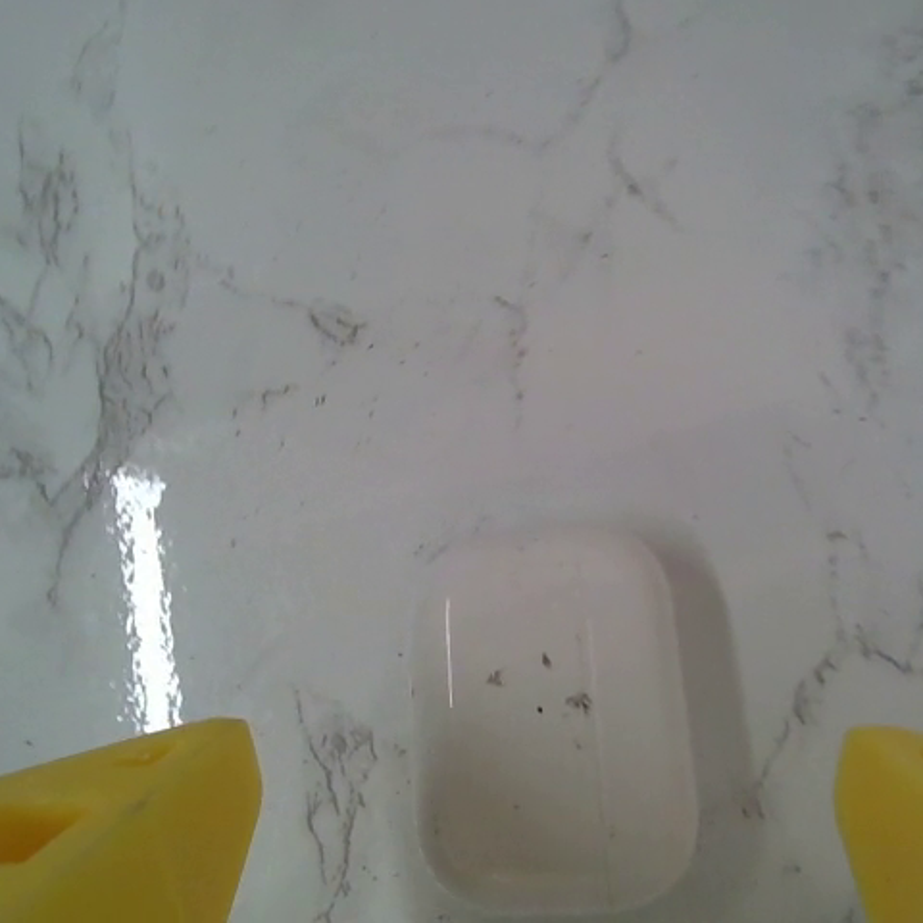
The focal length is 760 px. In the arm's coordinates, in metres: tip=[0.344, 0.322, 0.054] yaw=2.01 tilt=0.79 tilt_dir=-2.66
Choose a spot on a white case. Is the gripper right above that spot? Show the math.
White case: pixel (558, 722)
Where the gripper would land: (558, 748)
Offset right in the image ≈ 0.000 m
Offset up in the image ≈ 0.004 m
Image right, in the arm's axes = (cos(yaw), sin(yaw)) = (cos(2.01), sin(2.01)) = (-0.425, 0.905)
Image up, in the arm's axes = (-sin(yaw), cos(yaw)) = (-0.905, -0.425)
Move = offset right · image right + offset up · image up = 0.000 · (-0.425, 0.905) + 0.004 · (-0.905, -0.425) = (-0.004, -0.002) m
Target = tip + move = (0.344, 0.322) + (-0.004, -0.002) = (0.340, 0.320) m
Distance to move = √((-0.004)² + (-0.002)²) = 0.004 m
Lined up (within 0.02 m)? 0.004 < 0.02, so yes
